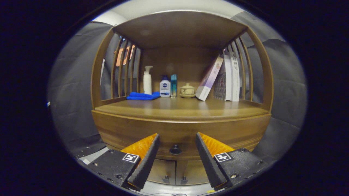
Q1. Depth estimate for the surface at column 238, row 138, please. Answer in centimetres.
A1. Roughly 15.0 cm.

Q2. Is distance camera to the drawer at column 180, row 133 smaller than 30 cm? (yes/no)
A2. Yes.

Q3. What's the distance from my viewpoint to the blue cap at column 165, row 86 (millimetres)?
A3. Roughly 470 mm.

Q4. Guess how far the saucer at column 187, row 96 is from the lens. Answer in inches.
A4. Roughly 16.9 in.

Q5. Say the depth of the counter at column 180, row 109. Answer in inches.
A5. Roughly 9.0 in.

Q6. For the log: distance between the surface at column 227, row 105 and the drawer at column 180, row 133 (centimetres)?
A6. Roughly 20.1 cm.

